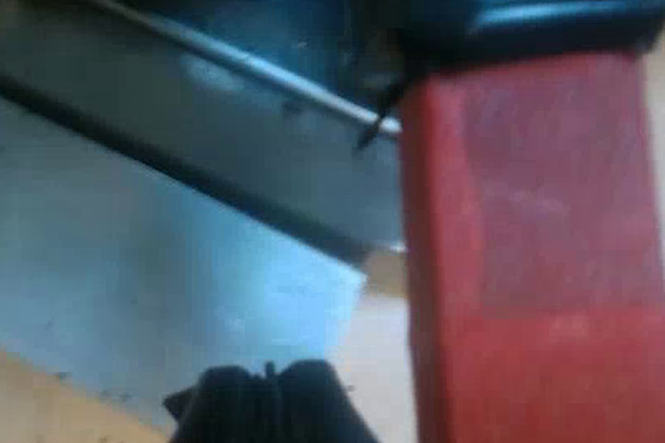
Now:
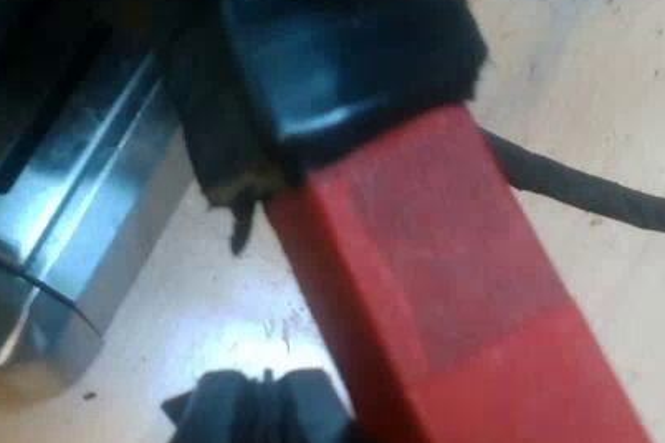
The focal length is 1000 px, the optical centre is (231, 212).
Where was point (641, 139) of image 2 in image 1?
out of view
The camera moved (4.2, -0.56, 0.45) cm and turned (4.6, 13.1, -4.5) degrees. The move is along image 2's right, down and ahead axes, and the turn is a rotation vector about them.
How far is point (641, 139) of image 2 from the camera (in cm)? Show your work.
Match in image 1: out of view, so can't triangulate
Estimated depth ~ 33.1 cm
